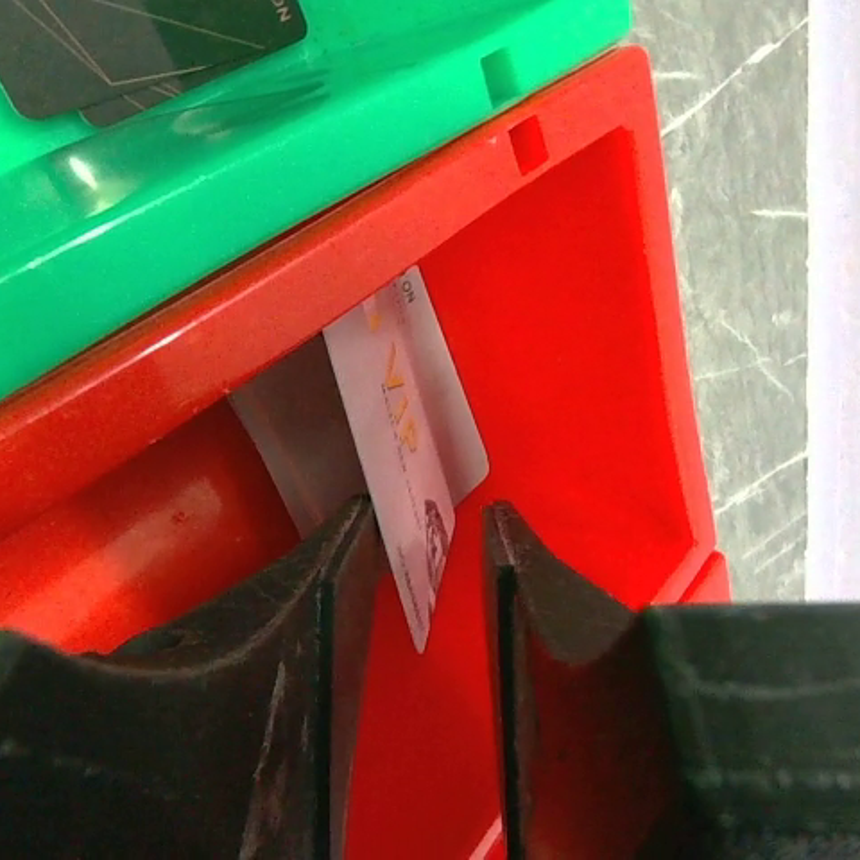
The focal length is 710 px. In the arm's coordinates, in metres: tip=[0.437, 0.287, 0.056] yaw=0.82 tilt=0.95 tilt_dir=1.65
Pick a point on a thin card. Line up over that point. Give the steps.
Thin card: pixel (61, 54)
Where the gripper would land: (333, 464)
Error right in the image ≈ -0.052 m
Error up in the image ≈ 0.087 m
Image right, in the arm's axes = (cos(yaw), sin(yaw)) = (cos(0.82), sin(0.82)) = (0.682, 0.731)
Image up, in the arm's axes = (-sin(yaw), cos(yaw)) = (-0.731, 0.682)
Move = error right * image right + error up * image up = -0.052 * (0.682, 0.731) + 0.087 * (-0.731, 0.682) = (-0.099, 0.021) m
Goal = tip + move = (0.437, 0.287) + (-0.099, 0.021) = (0.338, 0.308) m
Distance to move = sqrt((-0.099)^2 + 0.021^2) = 0.101 m
Lined up already (within 0.02 m)? 0.101 >= 0.02, so no
